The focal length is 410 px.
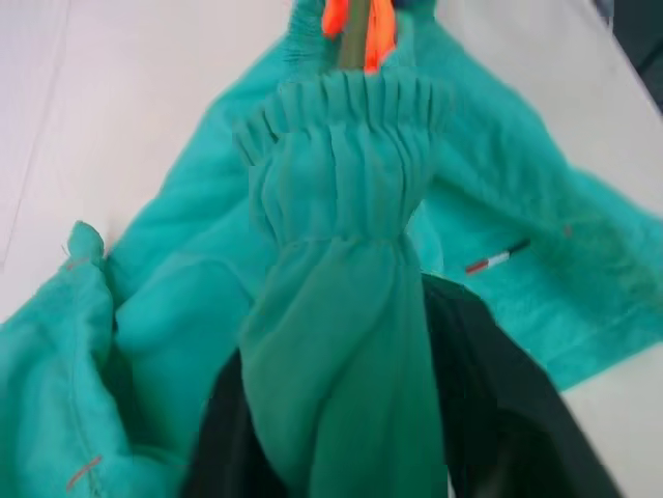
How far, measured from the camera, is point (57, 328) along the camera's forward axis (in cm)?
15.3

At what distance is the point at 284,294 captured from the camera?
62mm

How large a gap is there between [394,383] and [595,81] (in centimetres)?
24.8

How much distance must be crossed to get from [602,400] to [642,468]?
0.083ft

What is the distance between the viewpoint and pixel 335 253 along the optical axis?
0.065 meters

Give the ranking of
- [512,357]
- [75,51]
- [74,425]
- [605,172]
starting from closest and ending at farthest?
[512,357]
[74,425]
[605,172]
[75,51]

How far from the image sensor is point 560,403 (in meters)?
0.059

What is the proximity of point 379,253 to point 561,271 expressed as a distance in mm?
143

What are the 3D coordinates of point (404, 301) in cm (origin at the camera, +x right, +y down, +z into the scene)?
(1.1, 0.8, 6.4)

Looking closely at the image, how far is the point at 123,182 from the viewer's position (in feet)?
0.821

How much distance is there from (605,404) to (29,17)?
1.593ft

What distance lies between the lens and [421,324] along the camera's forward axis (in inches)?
2.49

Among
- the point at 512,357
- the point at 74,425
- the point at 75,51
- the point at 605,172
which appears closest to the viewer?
the point at 512,357

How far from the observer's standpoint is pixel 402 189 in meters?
0.070

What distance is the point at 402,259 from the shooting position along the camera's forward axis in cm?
6.6

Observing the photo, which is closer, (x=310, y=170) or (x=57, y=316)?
(x=310, y=170)

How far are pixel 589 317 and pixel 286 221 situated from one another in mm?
158

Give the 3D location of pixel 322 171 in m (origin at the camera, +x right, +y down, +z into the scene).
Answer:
(-0.001, -0.013, 0.069)

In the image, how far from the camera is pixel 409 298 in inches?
2.52

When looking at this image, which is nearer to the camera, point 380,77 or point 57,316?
point 380,77

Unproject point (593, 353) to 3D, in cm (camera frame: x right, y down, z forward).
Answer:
(10.9, 4.2, 16.8)

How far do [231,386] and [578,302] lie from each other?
6.46 inches

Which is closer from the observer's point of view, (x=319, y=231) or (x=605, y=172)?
(x=319, y=231)
